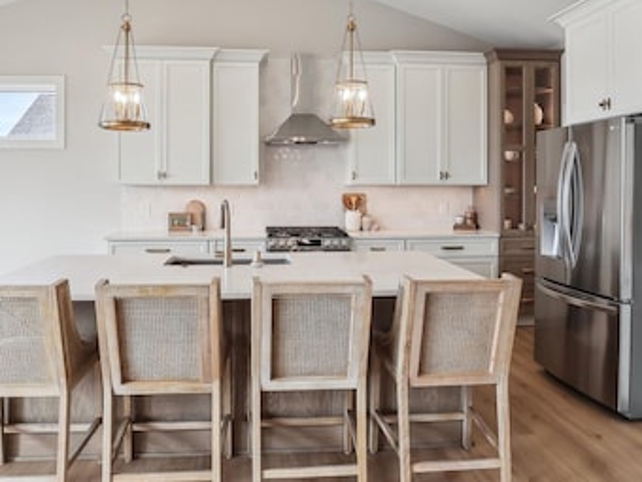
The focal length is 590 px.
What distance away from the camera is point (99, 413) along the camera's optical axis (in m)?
2.81

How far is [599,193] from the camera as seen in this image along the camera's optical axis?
3.49 meters

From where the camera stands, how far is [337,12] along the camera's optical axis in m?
5.40

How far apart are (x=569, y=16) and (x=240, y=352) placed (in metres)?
3.06

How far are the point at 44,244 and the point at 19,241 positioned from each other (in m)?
0.22

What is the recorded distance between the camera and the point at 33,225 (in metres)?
5.29

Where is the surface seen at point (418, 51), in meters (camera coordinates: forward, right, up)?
(5.20, 0.86, 1.69)

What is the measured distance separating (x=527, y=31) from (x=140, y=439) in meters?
4.43

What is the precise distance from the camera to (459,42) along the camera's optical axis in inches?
220

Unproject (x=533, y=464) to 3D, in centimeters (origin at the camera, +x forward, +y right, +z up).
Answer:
(294, 99, -103)

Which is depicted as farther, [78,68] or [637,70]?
[78,68]

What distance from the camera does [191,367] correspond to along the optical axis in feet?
7.59

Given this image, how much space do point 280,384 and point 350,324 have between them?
0.36m

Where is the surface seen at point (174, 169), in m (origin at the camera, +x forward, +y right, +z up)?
(4.94, -1.26, 0.62)

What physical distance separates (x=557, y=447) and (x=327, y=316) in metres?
1.58

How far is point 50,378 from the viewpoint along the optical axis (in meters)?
2.27

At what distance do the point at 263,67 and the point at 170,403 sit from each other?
3388 millimetres

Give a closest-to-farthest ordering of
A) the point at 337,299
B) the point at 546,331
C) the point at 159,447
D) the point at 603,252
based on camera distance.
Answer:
1. the point at 337,299
2. the point at 159,447
3. the point at 603,252
4. the point at 546,331

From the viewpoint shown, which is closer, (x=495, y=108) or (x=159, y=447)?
(x=159, y=447)

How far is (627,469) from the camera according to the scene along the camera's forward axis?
2908 millimetres

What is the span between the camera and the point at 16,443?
2.83 meters

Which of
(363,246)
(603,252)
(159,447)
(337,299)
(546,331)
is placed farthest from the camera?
(363,246)

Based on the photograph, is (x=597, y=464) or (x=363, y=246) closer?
(x=597, y=464)
